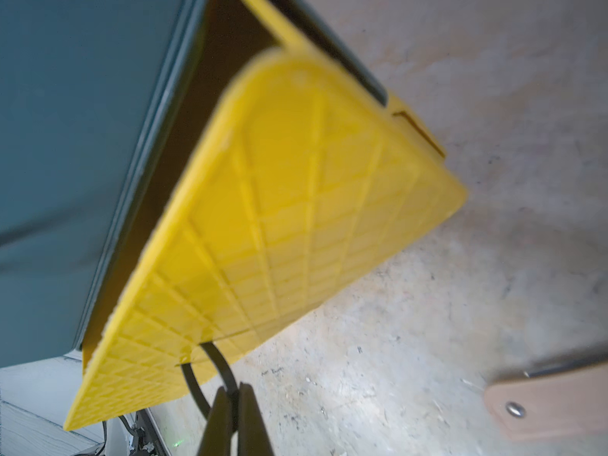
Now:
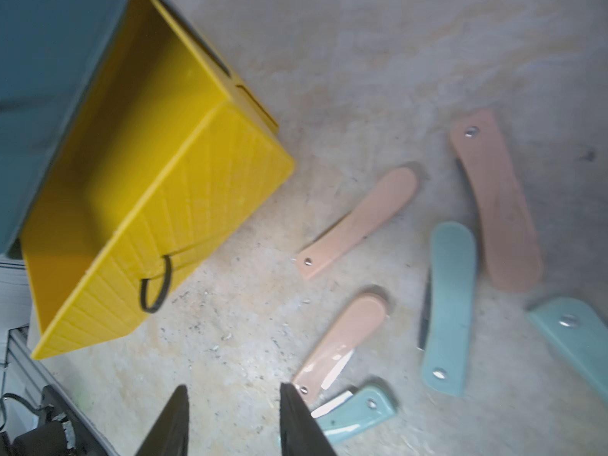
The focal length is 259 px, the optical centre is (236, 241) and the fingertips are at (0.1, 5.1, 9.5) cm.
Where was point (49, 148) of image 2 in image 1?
[103, 258]
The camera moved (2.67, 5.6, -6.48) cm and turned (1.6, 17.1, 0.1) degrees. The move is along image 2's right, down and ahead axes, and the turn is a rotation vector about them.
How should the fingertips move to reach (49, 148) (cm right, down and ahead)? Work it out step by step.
Same point in image 1: (103, 258)
Lens distortion: small
Without the rotation = (103, 258) rotated by (-1.6, -17.1, -0.1) degrees = (-17, 271)
Disparity in y = 271 - 148 = 123 px
Pixels from centre = 271 - 241 = 30 px
Depth = (focal length * move down - pixels from centre * move ahead) / disparity = (259 * 5.6 - 30 * (-6.48)) / 123 = (1450.4 - (-194.4)) / 123 = 1644.8 / 123 = 13.4 cm
Right of the camera ~ -9.7 cm
Down from the camera ~ -4.5 cm
From the fingertips = (right, down, depth) - fingertips = (-9.7, -4.5, 13.4) - (0.1, 5.1, 9.5) = (-9.8, -9.6, 3.9) cm
Between the fingers? no
